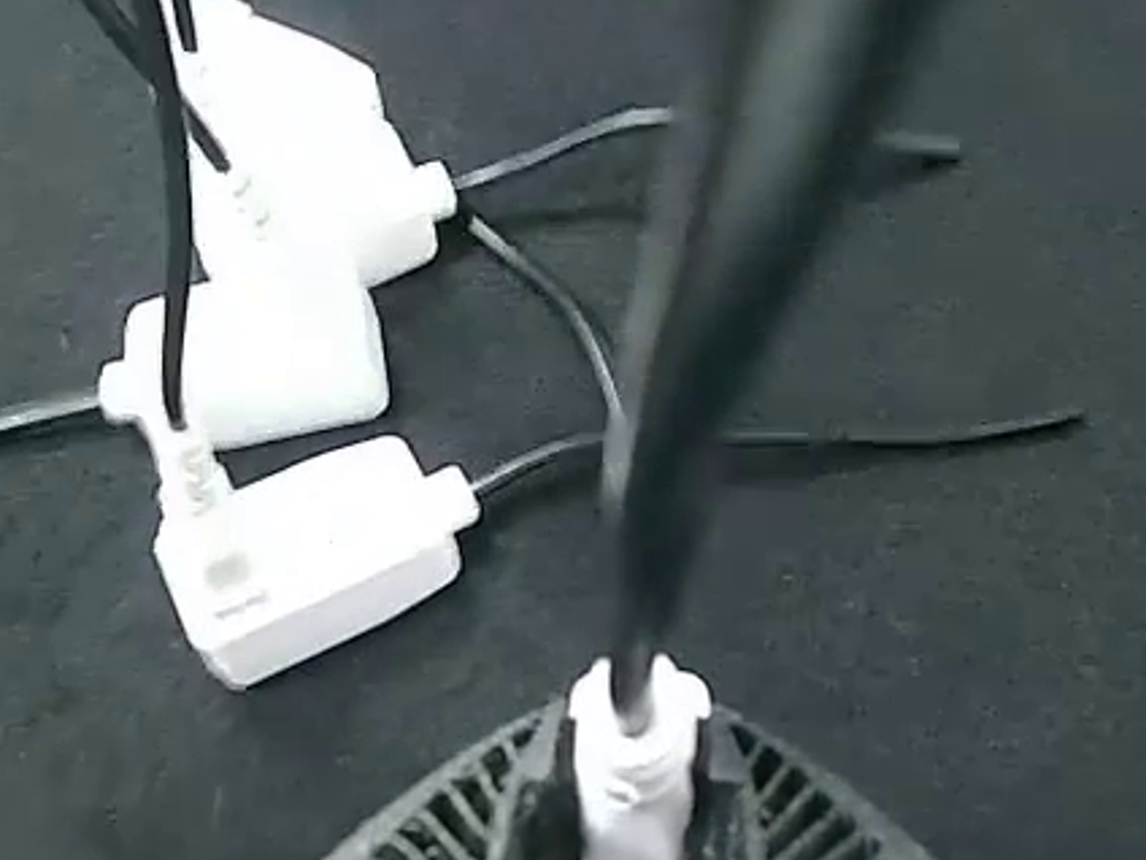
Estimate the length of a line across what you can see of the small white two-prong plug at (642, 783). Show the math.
Real size ~ 1.2 cm
Edges: (575, 783), (692, 784)
Size in pixels = sqrt((692 - 575)**2 + (784 - 783)**2) = 117 px
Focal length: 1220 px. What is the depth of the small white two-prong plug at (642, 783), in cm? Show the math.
Depth = focal length * real size / size in pixels = 1220 * 1.2 / 117 = 12.5 cm
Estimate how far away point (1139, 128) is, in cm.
30.1
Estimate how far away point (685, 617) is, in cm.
23.6
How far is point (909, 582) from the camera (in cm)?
24.0
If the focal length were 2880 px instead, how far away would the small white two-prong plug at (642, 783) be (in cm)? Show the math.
Depth = focal length * real size / size in pixels = 2880 * 1.2 / 117 = 29.5 cm
